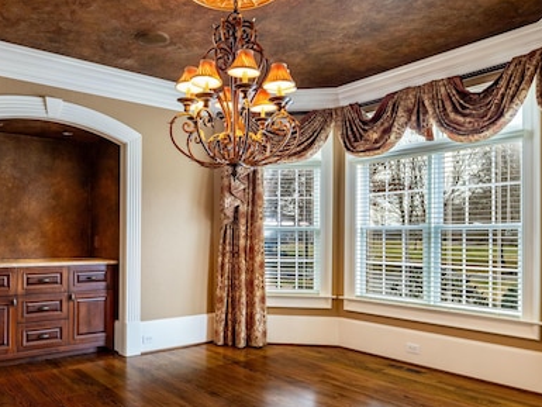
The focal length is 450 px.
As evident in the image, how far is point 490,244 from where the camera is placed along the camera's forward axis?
4.34 meters

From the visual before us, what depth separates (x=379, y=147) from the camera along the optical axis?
4839mm

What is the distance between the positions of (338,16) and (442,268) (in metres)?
2.55

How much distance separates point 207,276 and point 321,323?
1.44 meters

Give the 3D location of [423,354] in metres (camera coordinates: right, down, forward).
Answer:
(1.48, 1.50, 4.62)

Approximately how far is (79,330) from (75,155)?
7.72 feet

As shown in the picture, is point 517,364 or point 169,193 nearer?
point 517,364

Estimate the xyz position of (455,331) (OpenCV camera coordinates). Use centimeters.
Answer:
(171, 122, 446)

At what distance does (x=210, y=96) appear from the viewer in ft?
9.20

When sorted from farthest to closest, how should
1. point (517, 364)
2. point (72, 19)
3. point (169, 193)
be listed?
point (169, 193) → point (517, 364) → point (72, 19)

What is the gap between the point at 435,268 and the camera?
4692 millimetres

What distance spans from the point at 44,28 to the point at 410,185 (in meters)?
3.72

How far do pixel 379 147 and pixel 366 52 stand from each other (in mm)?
942

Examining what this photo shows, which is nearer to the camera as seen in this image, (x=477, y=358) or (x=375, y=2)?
(x=375, y=2)

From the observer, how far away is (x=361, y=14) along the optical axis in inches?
142

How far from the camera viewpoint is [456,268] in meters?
4.55

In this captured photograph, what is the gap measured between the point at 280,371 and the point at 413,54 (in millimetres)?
3165

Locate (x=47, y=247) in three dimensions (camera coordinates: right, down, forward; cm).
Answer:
(-282, 55, 536)

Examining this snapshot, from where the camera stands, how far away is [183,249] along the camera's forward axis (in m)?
5.14

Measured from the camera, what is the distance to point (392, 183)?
200 inches

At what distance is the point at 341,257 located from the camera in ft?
17.5

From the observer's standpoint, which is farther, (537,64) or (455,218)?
(455,218)

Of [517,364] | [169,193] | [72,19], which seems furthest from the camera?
[169,193]
